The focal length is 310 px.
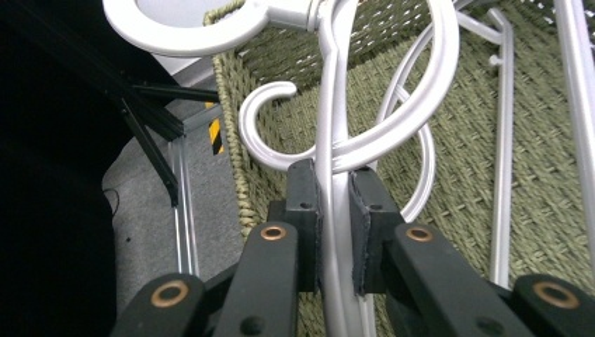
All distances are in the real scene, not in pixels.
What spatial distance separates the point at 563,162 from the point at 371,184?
7.92 inches

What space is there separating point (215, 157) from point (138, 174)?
390 mm

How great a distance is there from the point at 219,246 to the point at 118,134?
62.9 centimetres

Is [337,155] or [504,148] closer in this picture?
[337,155]

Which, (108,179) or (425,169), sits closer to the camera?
(425,169)

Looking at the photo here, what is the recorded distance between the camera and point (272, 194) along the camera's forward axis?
0.20 meters

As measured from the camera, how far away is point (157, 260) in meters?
1.05

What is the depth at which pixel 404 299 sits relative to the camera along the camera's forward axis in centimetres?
6.9

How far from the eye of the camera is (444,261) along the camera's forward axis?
0.06m

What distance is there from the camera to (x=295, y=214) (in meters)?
0.08

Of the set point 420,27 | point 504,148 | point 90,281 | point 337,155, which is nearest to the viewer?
point 337,155

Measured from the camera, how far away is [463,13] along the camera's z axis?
287 millimetres

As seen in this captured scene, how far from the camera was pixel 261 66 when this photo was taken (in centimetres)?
29.6

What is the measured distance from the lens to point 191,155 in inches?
48.35

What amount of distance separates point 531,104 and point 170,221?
1.12 m

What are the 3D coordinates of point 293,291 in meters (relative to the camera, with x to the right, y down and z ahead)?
(-0.001, 0.022, 0.055)

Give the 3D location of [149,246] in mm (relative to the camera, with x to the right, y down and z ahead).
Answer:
(-537, 281, 1096)

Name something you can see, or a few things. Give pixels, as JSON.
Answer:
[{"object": "pale hanger", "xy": [337, 106]}]
